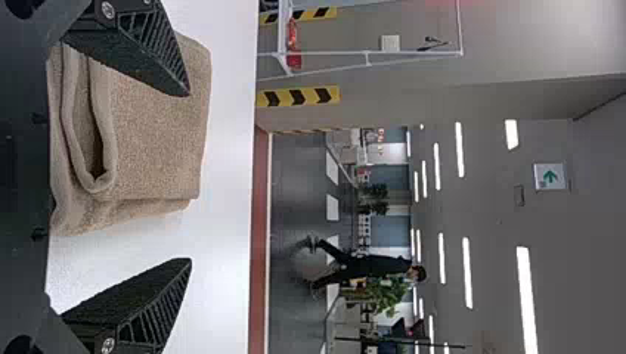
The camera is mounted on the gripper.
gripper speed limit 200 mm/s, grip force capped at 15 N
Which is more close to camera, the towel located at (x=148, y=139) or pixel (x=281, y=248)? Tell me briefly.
Should be the towel located at (x=148, y=139).

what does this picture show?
A sideways view of a black gripper open around a folded brown towel on a white surface, with a large indoor hall and a person walking behind it.

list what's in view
A folded brown towel on a white surface, black gripper fingers, a person walking, some plants, ceiling lights, a green exit-style sign and yellow-black striped markings.

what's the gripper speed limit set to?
200 mm/s

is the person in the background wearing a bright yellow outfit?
No, the person's clothes are dark.

